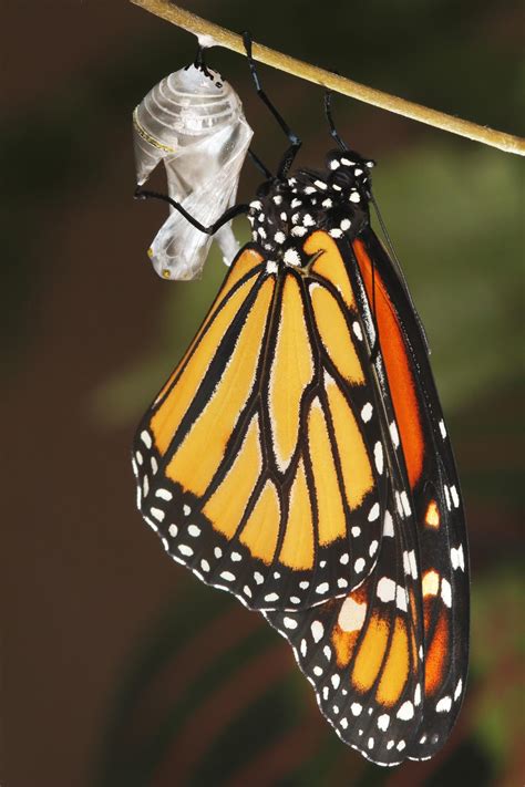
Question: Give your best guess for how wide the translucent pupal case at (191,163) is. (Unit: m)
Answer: 0.01 meters.

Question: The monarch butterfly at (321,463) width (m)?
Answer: 0.03 meters.

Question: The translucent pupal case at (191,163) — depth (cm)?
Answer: 13 centimeters.

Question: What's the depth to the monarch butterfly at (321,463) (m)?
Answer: 0.14 meters.

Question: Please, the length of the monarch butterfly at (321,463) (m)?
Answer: 0.07 meters.

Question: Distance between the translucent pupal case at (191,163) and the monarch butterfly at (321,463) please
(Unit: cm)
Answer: 3 centimeters.

